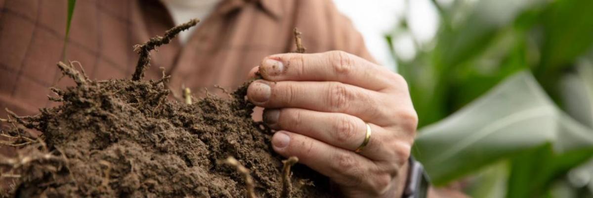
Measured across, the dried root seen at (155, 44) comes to 0.006 m.
